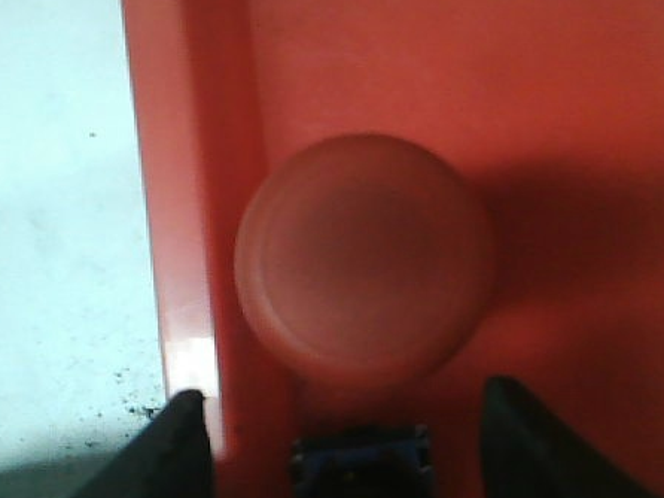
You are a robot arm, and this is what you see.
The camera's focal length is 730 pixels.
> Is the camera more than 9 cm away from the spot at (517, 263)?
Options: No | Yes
Yes
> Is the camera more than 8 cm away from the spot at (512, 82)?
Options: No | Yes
Yes
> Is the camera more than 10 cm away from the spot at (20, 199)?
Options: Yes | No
Yes
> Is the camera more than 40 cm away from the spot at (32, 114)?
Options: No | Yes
No
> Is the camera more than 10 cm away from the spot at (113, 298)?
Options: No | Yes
Yes
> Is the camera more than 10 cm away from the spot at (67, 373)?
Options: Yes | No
Yes
